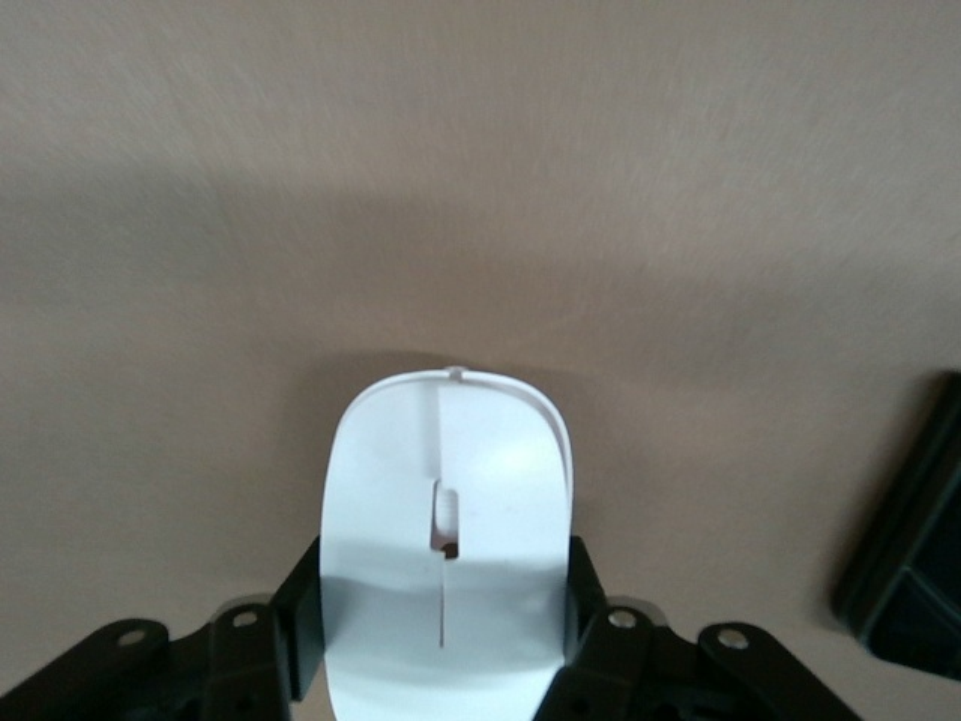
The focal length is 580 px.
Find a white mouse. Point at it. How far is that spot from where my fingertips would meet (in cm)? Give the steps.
Where the fingertips would meet: at (448, 587), depth ≈ 16.4 cm
White mouse: at (448, 494), depth ≈ 13.4 cm
Ahead = object depth − fingertip depth = 13.4 − 16.4 = -3.0 cm
Right of the fingertips ≈ 0.2 cm
Down from the fingertips ≈ -3.3 cm
Total distance = √(ahead² + right² + down²) = √((-3.0)² + 0.2² + (-3.3)²) = 4.5 cm
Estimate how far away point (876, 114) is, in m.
0.136
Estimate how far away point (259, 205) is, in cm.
14.2
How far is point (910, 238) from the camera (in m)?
0.143
